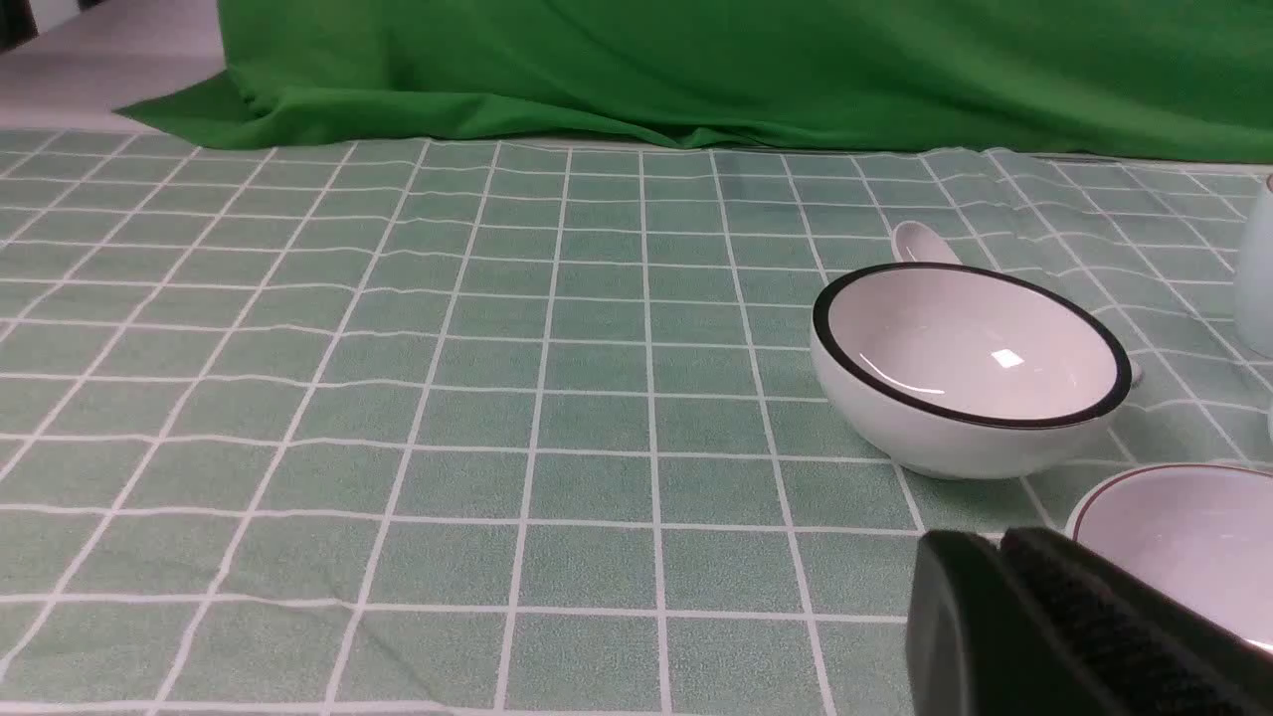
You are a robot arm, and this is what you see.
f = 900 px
Does the black-rimmed white bowl @ column 975, row 374 have a width larger than 220 mm?
nope

